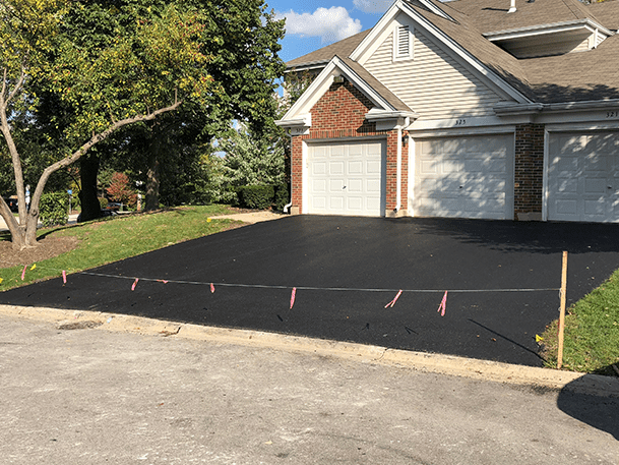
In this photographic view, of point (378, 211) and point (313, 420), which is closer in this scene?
point (313, 420)

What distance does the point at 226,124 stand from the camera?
24682 millimetres

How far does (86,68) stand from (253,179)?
1903cm

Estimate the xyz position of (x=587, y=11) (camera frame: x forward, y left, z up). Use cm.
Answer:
(2311, -1059, 840)

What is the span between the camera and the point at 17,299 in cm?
1143

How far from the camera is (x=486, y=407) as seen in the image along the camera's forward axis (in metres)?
5.67

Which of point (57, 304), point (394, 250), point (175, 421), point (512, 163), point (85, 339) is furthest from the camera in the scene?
point (512, 163)

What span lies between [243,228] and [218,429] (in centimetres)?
1308

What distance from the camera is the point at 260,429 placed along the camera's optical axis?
512 centimetres

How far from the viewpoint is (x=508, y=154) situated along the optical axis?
59.2 feet

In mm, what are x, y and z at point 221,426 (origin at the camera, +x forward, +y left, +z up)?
(5177, 770, -1689)

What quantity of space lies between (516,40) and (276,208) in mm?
11102

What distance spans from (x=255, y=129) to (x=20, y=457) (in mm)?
22680

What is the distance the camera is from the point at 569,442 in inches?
192

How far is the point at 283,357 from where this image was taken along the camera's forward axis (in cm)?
751

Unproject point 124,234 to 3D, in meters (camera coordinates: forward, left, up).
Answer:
(17.80, 5.56, -0.06)

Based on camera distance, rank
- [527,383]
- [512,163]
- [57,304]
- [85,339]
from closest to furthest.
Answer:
[527,383] < [85,339] < [57,304] < [512,163]

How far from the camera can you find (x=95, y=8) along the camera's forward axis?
23269 mm

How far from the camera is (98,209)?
3125cm

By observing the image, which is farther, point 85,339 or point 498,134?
point 498,134

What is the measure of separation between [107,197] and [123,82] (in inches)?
2078

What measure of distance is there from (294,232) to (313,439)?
12031mm
